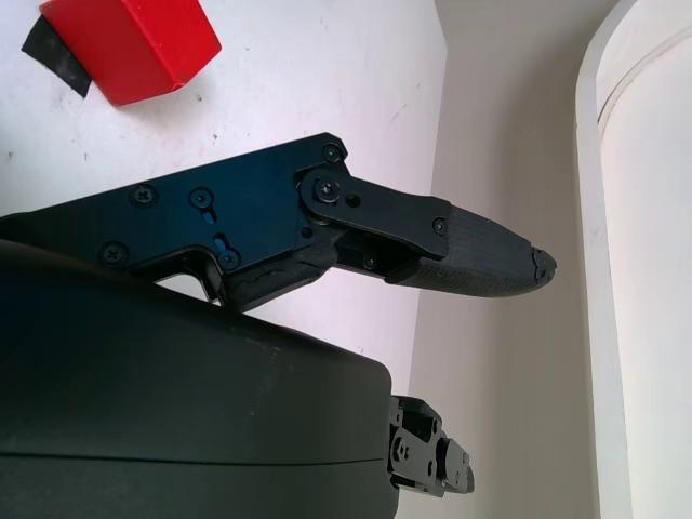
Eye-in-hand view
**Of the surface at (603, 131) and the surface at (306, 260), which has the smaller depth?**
surface at (306, 260)

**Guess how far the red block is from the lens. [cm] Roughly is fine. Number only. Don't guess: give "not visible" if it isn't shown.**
19

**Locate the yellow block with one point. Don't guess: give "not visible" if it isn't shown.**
not visible

